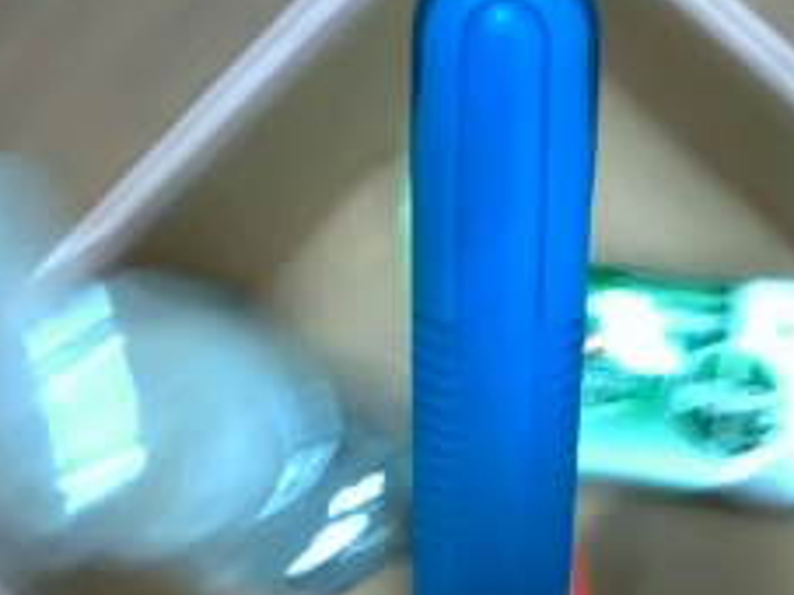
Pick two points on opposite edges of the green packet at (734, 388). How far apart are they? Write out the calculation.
True size ≈ 5.3 cm
Edges: (728, 499), (740, 283)
Apparent size = √((740 - 728)² + (499 - 283)²) = 216 px
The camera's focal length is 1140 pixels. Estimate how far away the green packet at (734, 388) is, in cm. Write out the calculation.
Distance = focal length · true size / apparent size = 1140 · 5.3 / 216 = 28.0 cm
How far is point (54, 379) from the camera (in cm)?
15.7
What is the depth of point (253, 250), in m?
0.287
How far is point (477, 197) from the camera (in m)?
0.068
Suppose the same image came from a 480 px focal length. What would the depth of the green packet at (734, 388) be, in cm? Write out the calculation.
Distance = focal length · true size / apparent size = 480 · 5.3 / 216 = 11.8 cm
